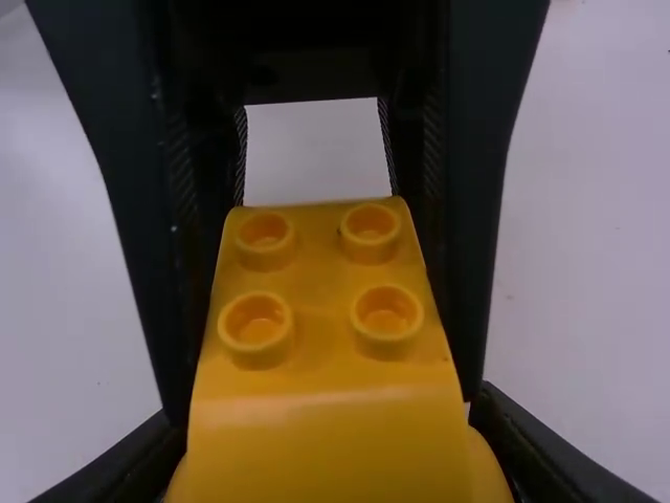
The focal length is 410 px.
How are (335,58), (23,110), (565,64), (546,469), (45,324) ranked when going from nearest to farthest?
1. (546,469)
2. (335,58)
3. (45,324)
4. (23,110)
5. (565,64)

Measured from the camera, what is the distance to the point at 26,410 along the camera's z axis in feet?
0.356

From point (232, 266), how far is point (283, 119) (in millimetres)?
163

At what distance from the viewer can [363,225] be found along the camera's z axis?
0.219 ft

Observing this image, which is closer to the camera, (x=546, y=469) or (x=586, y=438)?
(x=546, y=469)

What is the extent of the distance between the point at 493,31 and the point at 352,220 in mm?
32

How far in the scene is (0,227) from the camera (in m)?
0.159

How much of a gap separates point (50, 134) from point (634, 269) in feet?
0.869

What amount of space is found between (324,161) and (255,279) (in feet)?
0.426

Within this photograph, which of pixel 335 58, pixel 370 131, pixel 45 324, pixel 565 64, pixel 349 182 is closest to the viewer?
pixel 335 58

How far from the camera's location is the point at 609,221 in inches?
5.99

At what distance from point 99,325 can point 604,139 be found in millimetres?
222

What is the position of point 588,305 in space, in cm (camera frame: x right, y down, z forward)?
(7.9, 1.5, 12.7)

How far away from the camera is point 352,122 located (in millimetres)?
207

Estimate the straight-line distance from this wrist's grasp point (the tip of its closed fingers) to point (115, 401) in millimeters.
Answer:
62

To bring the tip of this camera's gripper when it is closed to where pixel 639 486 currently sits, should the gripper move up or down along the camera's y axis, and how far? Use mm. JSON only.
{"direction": "down", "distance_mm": 18}

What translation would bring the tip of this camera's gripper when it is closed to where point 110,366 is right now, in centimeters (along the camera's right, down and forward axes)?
(-6.6, -0.3, 2.2)

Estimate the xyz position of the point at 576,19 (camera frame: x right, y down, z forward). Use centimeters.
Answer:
(17.8, -17.6, 30.2)

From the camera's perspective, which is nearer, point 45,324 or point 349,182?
point 45,324

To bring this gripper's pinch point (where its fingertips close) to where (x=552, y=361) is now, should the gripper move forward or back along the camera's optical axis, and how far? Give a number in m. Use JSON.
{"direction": "forward", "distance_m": 0.020}

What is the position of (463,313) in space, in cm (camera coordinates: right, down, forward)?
(1.8, 0.8, 5.8)

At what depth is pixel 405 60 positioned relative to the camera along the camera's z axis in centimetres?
7.6

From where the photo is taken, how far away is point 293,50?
0.306ft

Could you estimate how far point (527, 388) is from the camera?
109mm

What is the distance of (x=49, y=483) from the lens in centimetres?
9.6

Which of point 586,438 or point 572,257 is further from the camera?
point 572,257

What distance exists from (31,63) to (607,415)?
1.193 feet
